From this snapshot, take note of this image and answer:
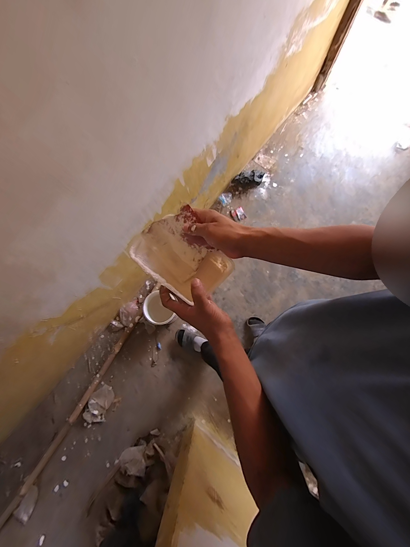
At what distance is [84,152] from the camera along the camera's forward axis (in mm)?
555

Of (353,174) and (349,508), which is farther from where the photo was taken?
(353,174)

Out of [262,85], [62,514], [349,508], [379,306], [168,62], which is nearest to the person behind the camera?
[349,508]

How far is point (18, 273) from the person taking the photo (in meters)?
0.606

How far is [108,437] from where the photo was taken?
3.971 feet

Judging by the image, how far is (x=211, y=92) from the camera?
0.762 meters

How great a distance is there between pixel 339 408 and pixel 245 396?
15.7cm

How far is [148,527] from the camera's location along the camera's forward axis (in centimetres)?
95.1

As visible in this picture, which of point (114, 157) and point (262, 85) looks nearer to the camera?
point (114, 157)

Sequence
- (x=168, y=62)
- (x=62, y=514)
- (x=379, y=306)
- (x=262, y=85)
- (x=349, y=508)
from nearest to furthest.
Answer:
(x=349, y=508) → (x=379, y=306) → (x=168, y=62) → (x=262, y=85) → (x=62, y=514)

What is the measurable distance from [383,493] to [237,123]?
4.084 feet

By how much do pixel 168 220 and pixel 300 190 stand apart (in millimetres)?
1385

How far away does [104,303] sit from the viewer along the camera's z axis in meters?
1.117

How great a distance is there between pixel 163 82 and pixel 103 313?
1.043 m

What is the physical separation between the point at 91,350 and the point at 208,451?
0.835m

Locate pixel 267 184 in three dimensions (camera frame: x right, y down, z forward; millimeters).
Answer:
(427, -603, 1514)

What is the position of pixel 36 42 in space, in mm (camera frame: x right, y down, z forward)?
(-295, -404, 391)

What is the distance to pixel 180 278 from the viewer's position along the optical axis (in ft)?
1.461

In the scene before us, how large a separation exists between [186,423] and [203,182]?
1307 millimetres

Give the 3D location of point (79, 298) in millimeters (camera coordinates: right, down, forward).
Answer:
(-509, 100, 901)

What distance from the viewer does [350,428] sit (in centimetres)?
20.3

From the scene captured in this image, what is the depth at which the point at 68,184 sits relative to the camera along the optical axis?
1.854ft

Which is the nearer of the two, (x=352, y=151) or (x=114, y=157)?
(x=114, y=157)
